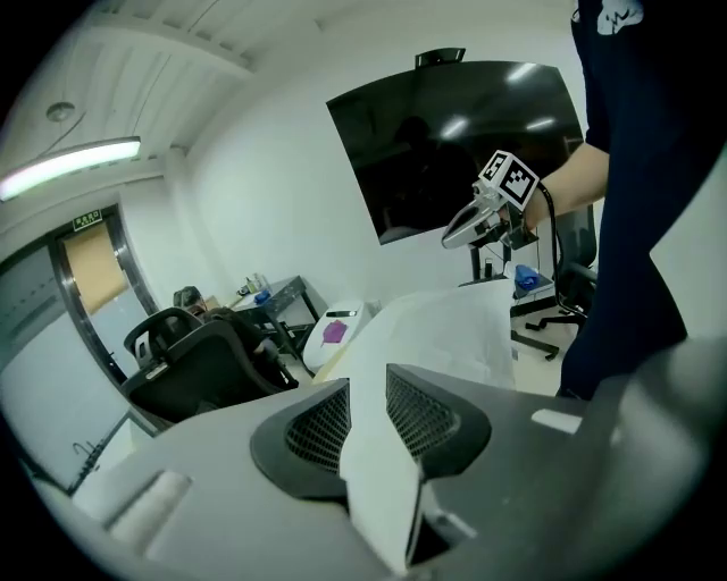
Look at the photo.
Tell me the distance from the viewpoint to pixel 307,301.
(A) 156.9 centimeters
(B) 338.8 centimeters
(A) 156.9 centimeters
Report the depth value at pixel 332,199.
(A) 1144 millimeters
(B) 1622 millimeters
(A) 1144 millimeters
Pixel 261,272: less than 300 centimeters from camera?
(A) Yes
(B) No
(A) Yes
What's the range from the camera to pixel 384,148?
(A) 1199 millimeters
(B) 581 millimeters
(B) 581 millimeters
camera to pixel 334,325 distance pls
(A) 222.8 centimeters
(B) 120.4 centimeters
(B) 120.4 centimeters
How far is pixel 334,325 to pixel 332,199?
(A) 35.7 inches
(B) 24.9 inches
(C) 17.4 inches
(A) 35.7 inches
